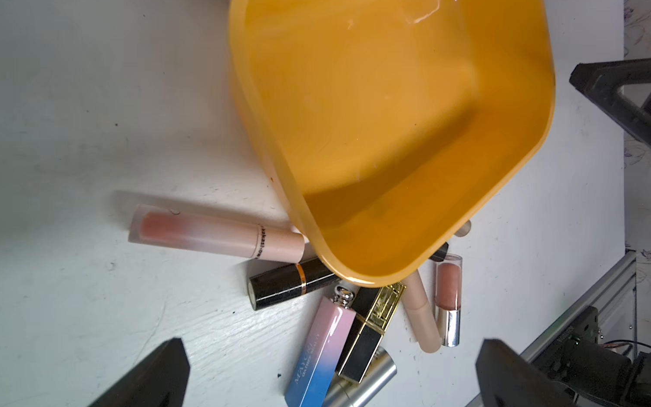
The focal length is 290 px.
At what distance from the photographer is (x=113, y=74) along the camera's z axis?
0.146 meters

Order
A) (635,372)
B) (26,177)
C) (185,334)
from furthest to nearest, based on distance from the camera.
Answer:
(635,372) → (185,334) → (26,177)

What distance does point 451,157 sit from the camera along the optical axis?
24.5 centimetres

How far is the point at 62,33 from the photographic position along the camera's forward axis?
13.7 centimetres

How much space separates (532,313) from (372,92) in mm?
352

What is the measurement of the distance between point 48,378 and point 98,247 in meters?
0.060

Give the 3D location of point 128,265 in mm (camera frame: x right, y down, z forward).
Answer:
(-101, 30, 158)

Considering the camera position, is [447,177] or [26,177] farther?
[447,177]

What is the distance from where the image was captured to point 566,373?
392 millimetres

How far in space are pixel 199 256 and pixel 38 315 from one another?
2.74 inches

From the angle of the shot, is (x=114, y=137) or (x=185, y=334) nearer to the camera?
(x=114, y=137)

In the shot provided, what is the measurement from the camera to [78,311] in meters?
0.151

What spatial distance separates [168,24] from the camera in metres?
0.155

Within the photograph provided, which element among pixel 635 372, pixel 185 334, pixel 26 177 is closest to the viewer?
pixel 26 177

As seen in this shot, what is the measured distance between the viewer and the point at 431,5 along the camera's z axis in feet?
0.764

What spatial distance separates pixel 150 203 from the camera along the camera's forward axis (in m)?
0.160

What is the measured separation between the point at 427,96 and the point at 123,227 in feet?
0.755

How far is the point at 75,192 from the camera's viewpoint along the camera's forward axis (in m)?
0.145

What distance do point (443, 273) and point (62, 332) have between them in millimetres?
259

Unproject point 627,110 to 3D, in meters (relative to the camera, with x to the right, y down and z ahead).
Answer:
(0.184, -0.053, 0.166)

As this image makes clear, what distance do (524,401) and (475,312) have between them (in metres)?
0.274

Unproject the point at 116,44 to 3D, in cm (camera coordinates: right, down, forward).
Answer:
(-10.2, -7.4, 14.6)

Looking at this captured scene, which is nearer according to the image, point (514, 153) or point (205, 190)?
point (205, 190)
